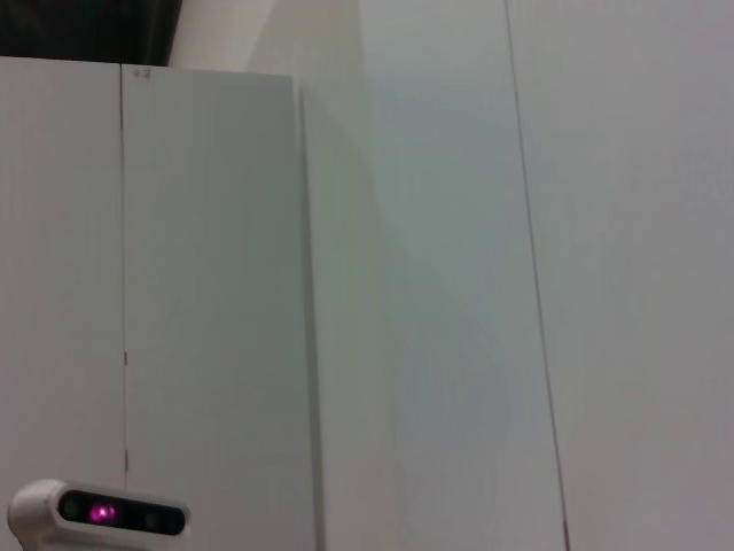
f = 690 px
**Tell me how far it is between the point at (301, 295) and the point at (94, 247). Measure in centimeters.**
around 40.5 cm

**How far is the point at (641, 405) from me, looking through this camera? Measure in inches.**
around 23.5 in

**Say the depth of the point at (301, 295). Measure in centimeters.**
around 143.7 cm

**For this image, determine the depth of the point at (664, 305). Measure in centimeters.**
around 57.3 cm

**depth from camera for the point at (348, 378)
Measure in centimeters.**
around 121.8 cm

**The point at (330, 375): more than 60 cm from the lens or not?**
yes

